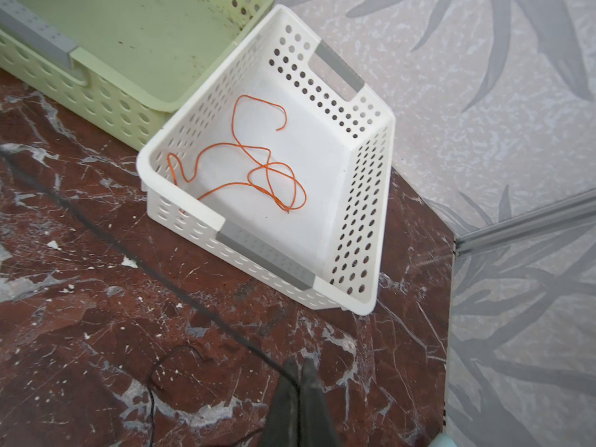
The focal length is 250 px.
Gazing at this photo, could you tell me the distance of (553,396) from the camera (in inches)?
12.81

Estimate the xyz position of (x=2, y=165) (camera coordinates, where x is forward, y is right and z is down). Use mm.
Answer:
(185, -220, -41)

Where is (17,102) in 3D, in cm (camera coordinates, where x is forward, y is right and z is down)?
(20.4, -22.9, -9.2)

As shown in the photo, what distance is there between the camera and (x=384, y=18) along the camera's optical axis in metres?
0.39

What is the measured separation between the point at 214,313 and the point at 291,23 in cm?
33.6

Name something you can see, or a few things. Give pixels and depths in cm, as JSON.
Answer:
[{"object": "white perforated basket", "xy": [361, 216], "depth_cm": 30.4}]

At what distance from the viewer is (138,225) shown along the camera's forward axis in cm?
22.0

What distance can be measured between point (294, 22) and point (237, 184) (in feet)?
0.69

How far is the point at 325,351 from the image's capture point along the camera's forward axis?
27.4 cm

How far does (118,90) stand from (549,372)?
0.57 m

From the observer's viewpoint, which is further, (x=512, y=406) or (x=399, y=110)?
(x=399, y=110)

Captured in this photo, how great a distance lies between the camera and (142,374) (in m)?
0.19

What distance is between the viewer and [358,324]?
0.31 metres

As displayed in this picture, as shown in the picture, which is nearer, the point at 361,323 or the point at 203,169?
the point at 203,169

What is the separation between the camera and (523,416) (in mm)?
335

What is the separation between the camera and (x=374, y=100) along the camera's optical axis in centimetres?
36.4

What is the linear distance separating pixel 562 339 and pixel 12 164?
64.2 cm

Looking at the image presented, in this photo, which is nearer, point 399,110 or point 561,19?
point 561,19
